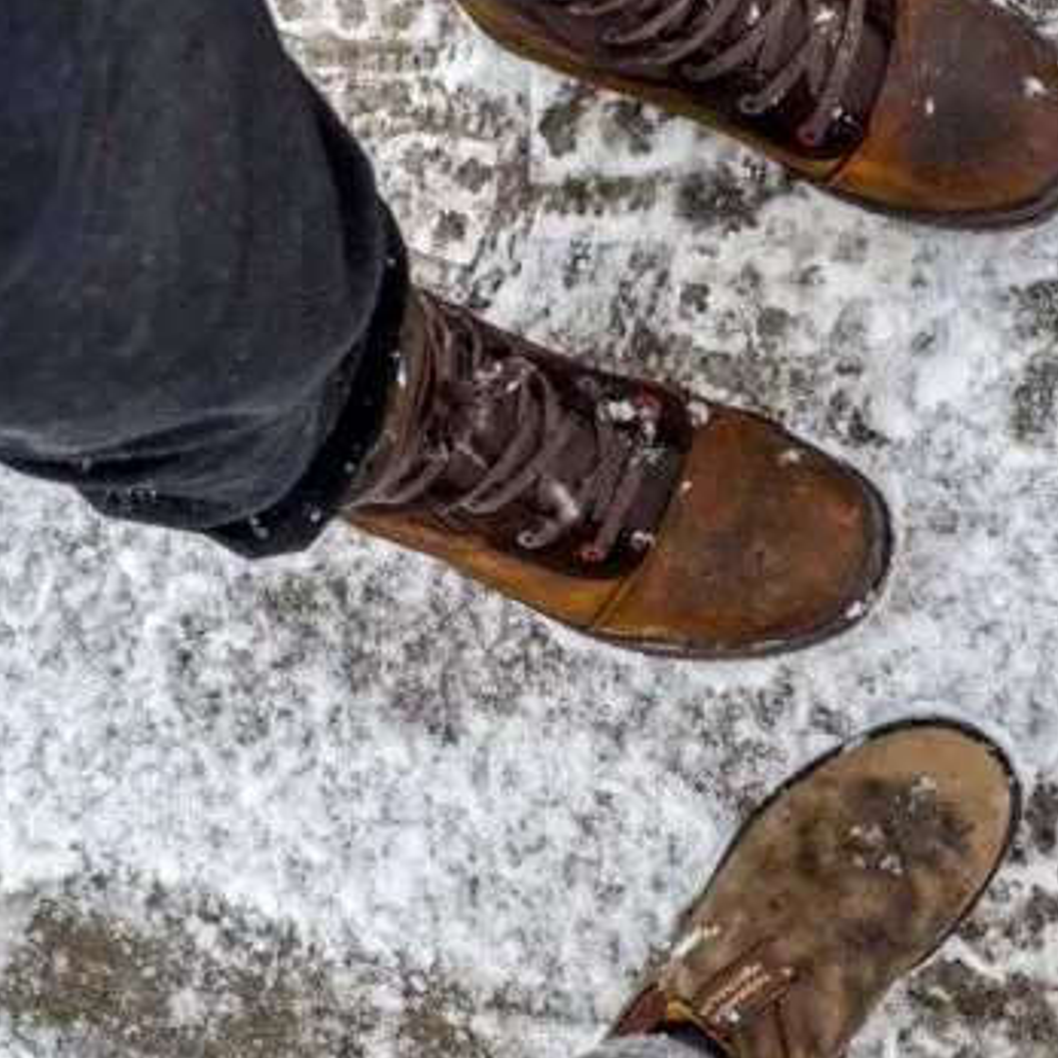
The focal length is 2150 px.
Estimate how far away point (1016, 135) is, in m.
0.84
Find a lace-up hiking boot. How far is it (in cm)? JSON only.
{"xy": [815, 53], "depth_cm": 82.5}
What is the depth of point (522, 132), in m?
0.92
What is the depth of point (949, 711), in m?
0.88
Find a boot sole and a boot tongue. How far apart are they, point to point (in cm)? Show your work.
Boot sole: pixel (830, 187), depth ≈ 86.5 cm
Boot tongue: pixel (525, 446), depth ≈ 79.2 cm
Difference in the image plane ≈ 16.1 cm
Depth difference = 86.5 − 79.2 = 7.3 cm
Total distance = √(difference in the image plane² + depth difference²) = √(16.1² + 7.3²) = 17.7 cm
